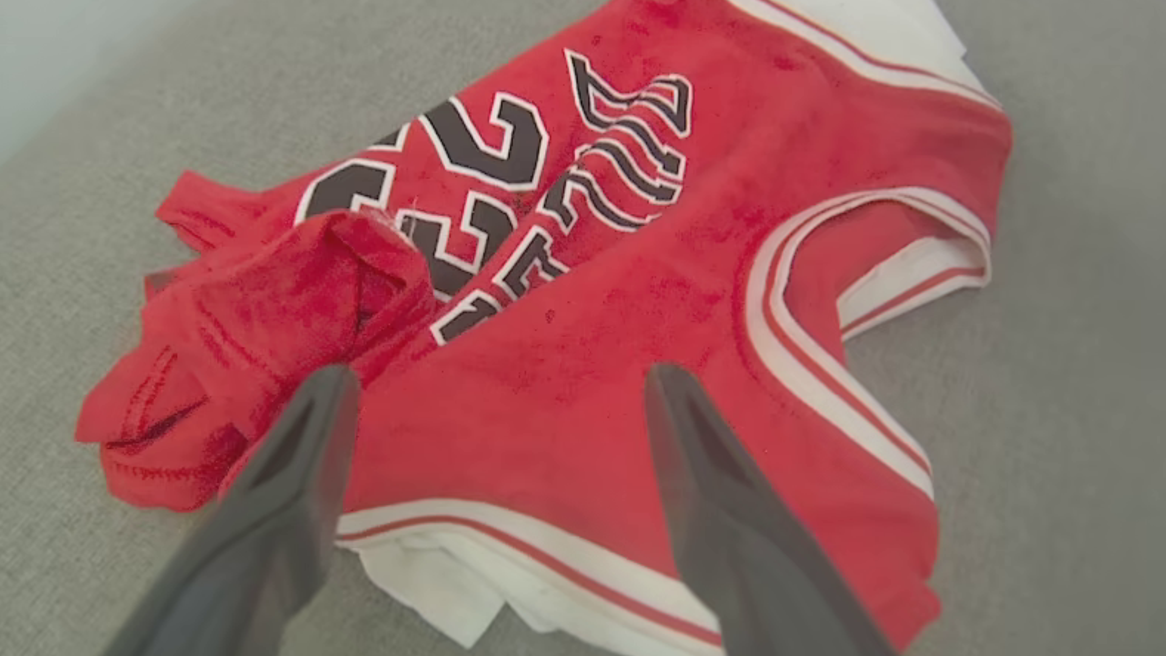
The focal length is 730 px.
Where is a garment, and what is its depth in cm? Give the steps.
Position in the image: (699, 191)
Edges: (164, 203), (867, 328)
Apparent size = √((867 − 164)² + (328 − 203)²) = 714 px
Actual size ≈ 26.6 cm
Depth = focal length × actual size ÷ apparent size = 730 × 26.6 ÷ 714 = 27.2 cm
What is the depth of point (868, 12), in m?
0.32
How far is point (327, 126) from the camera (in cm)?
32.7
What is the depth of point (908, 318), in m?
0.28
